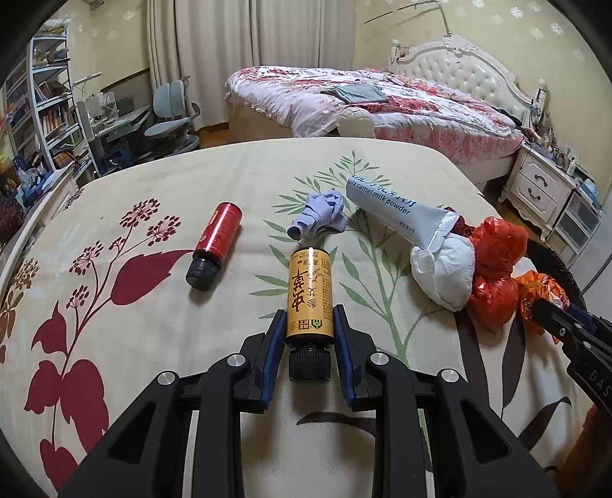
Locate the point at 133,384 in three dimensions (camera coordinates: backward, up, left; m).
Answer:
(-0.101, -0.079, 0.109)

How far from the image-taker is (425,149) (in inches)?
13.43

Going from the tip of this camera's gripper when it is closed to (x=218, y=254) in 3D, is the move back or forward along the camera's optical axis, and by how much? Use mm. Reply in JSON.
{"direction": "forward", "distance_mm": 23}

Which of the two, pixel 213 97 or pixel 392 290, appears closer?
pixel 392 290

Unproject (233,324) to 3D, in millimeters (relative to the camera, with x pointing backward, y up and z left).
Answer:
(-135, -41, 45)

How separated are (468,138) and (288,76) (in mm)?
1281

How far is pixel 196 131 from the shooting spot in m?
2.278

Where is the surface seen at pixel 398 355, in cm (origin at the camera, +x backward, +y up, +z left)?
(-12.1, -5.7, -5.3)

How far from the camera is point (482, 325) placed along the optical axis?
12.8cm

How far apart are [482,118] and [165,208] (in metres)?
1.526

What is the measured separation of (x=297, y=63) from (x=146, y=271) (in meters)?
3.042

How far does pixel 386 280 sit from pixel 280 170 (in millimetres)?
182

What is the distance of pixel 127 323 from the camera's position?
0.129 metres

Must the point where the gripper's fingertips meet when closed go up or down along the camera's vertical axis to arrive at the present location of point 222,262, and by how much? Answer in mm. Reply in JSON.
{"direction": "up", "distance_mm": 31}

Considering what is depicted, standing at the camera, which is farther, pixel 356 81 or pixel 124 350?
pixel 356 81

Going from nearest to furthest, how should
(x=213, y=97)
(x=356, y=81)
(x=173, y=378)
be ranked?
(x=173, y=378) → (x=356, y=81) → (x=213, y=97)

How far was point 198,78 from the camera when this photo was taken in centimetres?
177.8

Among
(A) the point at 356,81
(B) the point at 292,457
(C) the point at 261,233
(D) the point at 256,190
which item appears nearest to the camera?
(B) the point at 292,457

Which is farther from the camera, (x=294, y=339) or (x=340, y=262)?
(x=340, y=262)

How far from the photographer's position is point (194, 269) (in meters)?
0.144

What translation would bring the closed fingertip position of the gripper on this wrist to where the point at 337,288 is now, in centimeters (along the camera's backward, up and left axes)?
(-2.3, 1.5, -2.0)

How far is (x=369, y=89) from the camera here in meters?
0.601

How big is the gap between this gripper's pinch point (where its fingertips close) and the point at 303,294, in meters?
0.026

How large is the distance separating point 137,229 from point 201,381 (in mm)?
211

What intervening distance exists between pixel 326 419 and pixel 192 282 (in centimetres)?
11.8

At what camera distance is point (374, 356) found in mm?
75

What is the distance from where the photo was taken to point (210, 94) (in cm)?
198.2
